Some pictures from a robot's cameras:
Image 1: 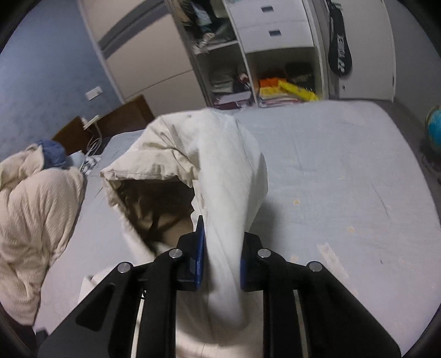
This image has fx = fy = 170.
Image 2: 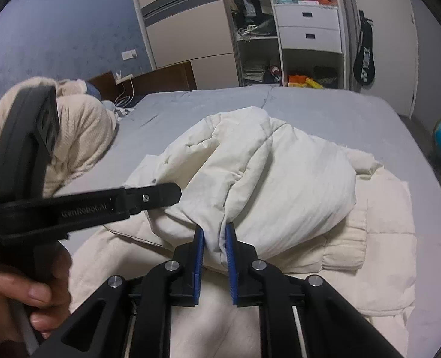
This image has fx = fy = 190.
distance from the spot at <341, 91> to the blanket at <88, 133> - 114 centimeters.
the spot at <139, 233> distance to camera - 24 centimeters.
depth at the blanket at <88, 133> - 59 centimeters.
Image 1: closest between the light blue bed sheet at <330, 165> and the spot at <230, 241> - The spot at <230, 241>.
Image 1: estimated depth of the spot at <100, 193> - 61 centimeters.
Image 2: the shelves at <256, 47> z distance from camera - 139 centimeters.
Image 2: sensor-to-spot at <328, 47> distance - 96 centimeters.
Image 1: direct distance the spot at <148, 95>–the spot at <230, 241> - 162 centimeters.
